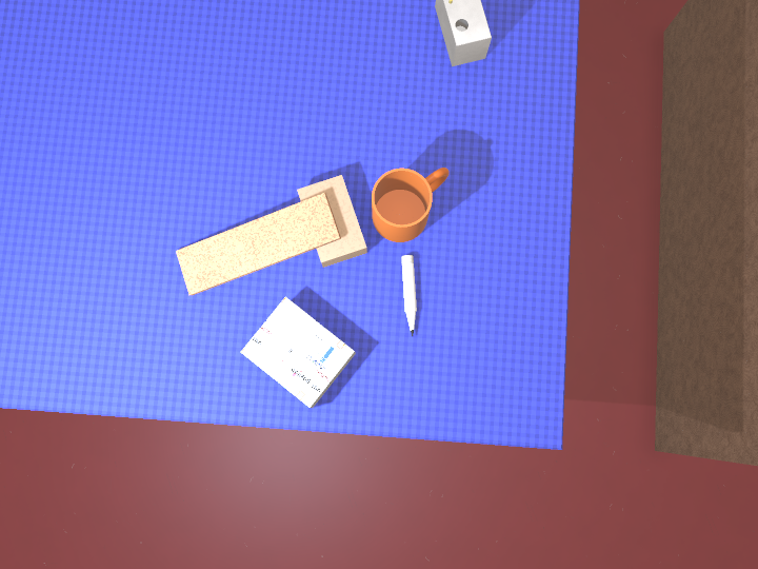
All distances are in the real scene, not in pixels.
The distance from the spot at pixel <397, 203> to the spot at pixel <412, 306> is 13.2 centimetres.
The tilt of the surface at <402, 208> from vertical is 90 degrees.
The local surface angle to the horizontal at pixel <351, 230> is 0 degrees.
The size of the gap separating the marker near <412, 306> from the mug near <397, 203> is 1.9 centimetres.
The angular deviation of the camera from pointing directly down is 9 degrees.
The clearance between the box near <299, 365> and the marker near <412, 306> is 7.2 centimetres.
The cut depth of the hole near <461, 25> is 1.9 centimetres.
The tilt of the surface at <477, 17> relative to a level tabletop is 0 degrees.
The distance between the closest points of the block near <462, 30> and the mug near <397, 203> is 15.3 centimetres.
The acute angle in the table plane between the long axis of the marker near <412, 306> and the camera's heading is 4 degrees.
